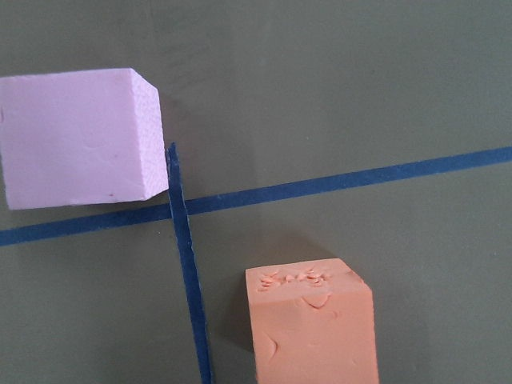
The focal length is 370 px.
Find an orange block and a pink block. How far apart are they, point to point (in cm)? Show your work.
Orange block: at (312, 307), depth: about 18.0 cm
Pink block: at (82, 138), depth: about 16.7 cm
Gap in the image plane: about 13.2 cm
Depth gap = 18.0 - 16.7 = 1.3 cm
Total distance = sqrt(gap in the image plane^2 + depth gap^2) = sqrt(13.2^2 + 1.3^2) = 13.3 cm
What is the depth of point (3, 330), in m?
0.23
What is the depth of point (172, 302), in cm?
23.9
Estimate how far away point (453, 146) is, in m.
0.24
